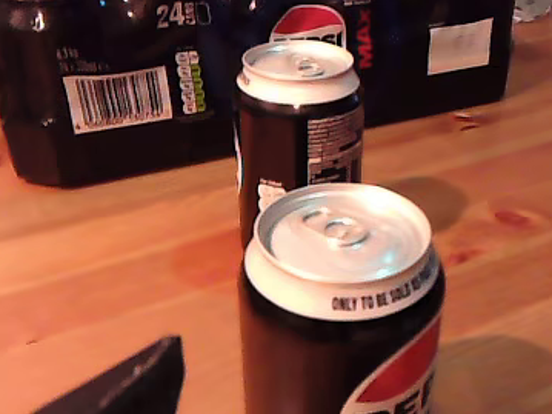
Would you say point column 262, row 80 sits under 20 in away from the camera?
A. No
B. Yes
B.
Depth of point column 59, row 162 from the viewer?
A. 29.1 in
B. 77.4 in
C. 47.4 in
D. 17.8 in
D.
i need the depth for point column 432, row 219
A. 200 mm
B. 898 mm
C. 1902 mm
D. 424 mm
D.
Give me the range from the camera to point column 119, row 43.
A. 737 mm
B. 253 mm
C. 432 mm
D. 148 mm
C.
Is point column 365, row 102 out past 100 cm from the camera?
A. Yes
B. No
B.
